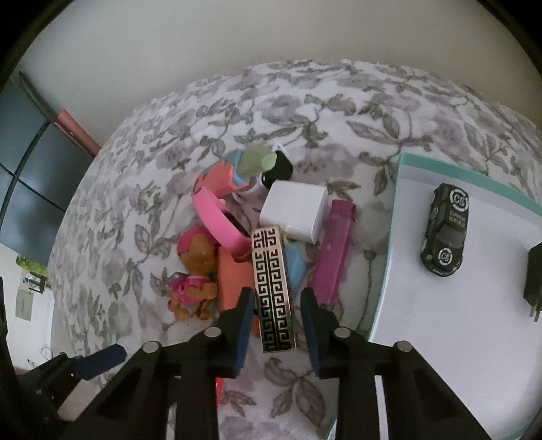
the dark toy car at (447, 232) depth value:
10.5 cm.
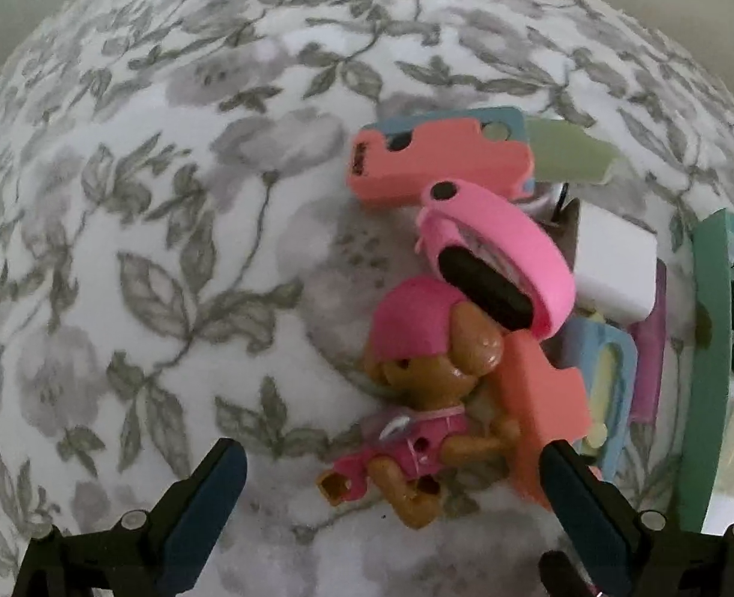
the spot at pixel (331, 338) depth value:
13.8 cm.
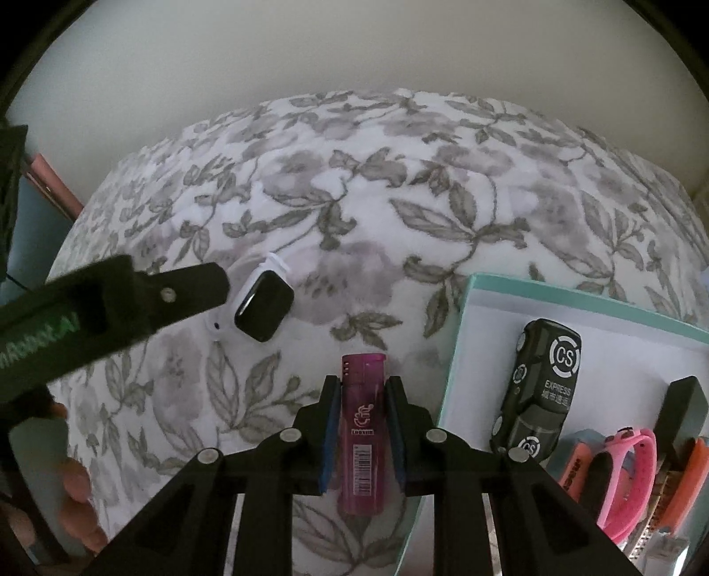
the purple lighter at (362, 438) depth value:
11.0 cm.
